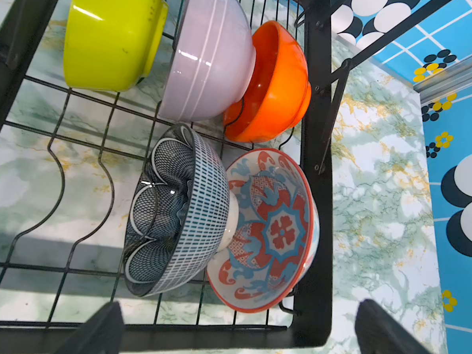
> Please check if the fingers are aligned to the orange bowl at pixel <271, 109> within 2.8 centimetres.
no
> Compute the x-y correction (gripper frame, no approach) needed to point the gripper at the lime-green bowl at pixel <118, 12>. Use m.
left by 0.074, up by 0.094
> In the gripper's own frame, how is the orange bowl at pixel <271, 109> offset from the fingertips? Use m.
right by 0.031, up by 0.027, forward by 0.156
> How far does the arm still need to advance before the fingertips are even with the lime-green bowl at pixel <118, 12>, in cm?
12.9
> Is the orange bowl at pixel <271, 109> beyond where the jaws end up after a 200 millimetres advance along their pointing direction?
no
